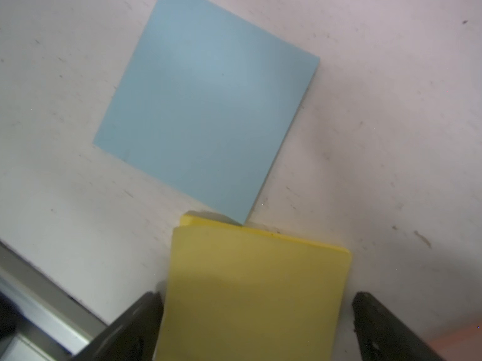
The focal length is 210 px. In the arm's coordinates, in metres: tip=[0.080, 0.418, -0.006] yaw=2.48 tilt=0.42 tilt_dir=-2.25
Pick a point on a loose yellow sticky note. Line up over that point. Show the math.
Loose yellow sticky note: pixel (258, 265)
Going straight down, the gripper lands at: (252, 304)
Gap right in the image ≈ 0.001 m
Gap up in the image ≈ 0.021 m
Image right, in the arm's axes = (cos(yaw), sin(yaw)) = (cos(2.48), sin(2.48)) = (-0.789, 0.614)
Image up, in the arm's axes = (-sin(yaw), cos(yaw)) = (-0.614, -0.789)
Move = gap right × image right + gap up × image up = 0.001 × (-0.789, 0.614) + 0.021 × (-0.614, -0.789) = (-0.014, -0.016) m
Goal = tip + move = (0.080, 0.418) + (-0.014, -0.016) = (0.066, 0.402) m
Distance to move = √((-0.014)² + (-0.016)²) = 0.021 m
Lined up before moving (within 0.02 m)? 0.021 ≥ 0.02, so no
